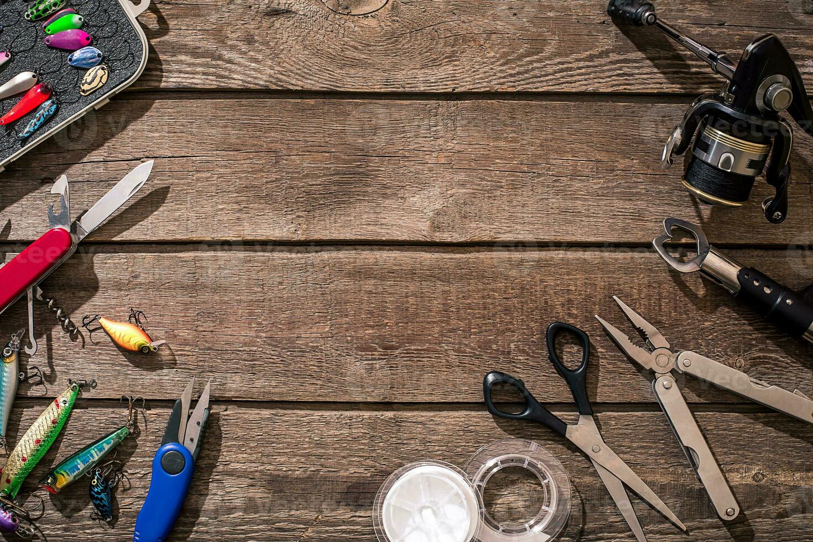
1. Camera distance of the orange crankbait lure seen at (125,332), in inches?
17.4 in.
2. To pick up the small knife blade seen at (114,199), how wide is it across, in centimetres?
1.1 cm.
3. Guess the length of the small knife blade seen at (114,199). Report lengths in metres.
0.065 m.
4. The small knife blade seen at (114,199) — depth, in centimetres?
45.0 cm.
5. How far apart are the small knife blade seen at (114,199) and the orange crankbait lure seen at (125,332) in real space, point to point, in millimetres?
81 mm.
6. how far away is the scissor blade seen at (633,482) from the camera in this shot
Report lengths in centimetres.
44.0 cm.
